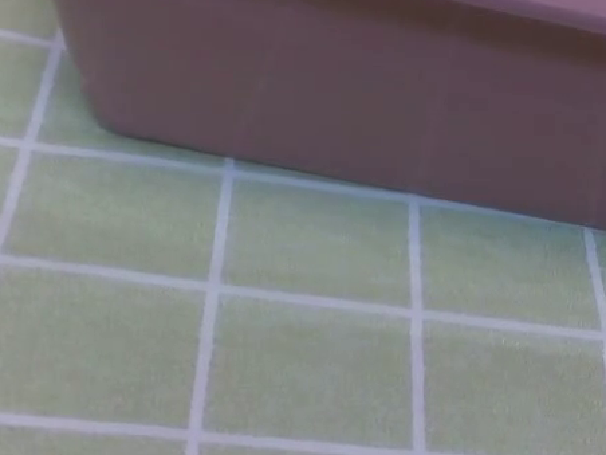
the box near (440, 75) depth from viewpoint = 279 mm
distance from camera to the point at (106, 336) = 281 mm
the point at (570, 446) depth value = 279 mm
the point at (292, 416) depth estimate = 273 mm
the point at (243, 356) distance to camera = 283 mm
the point at (496, 375) camera depth = 290 mm
the point at (275, 340) distance from viewpoint = 287 mm
d(the point at (243, 356), the box near (440, 75)) = 79 mm
